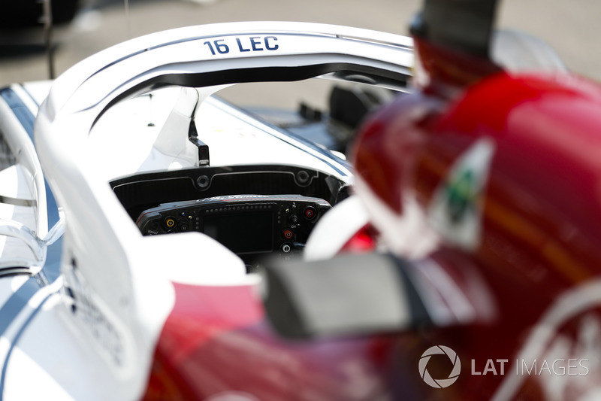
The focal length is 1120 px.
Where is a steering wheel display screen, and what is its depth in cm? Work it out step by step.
Pixel: (242, 231)
Edges: (203, 227), (273, 235)
Apparent size = √((273 − 203)² + (235 − 227)²) = 70 px
True size ≈ 9.8 cm
Depth = focal length × true size ÷ apparent size = 1120 × 9.8 ÷ 70 = 156.8 cm
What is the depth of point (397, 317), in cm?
79.9
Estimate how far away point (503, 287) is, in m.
0.815
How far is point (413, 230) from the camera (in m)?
0.878
